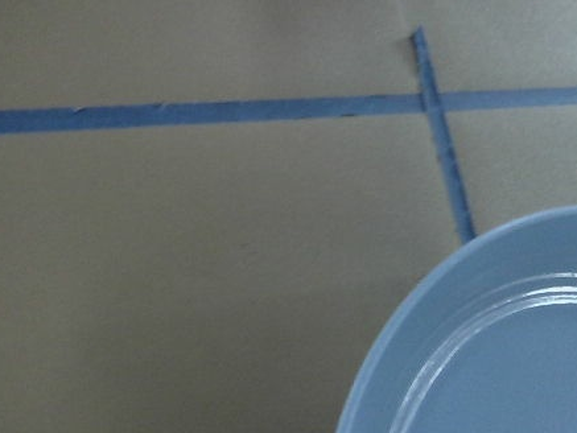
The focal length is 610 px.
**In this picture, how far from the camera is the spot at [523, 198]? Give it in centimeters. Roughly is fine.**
32

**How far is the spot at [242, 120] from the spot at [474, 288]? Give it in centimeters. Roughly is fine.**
14

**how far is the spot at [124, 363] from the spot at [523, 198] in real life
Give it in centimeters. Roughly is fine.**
22

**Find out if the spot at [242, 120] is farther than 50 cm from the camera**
No.

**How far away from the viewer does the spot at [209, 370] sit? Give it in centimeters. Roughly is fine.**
25

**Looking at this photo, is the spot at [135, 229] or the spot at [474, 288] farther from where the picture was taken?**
spot at [135, 229]

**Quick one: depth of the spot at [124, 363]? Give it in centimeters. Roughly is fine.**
24

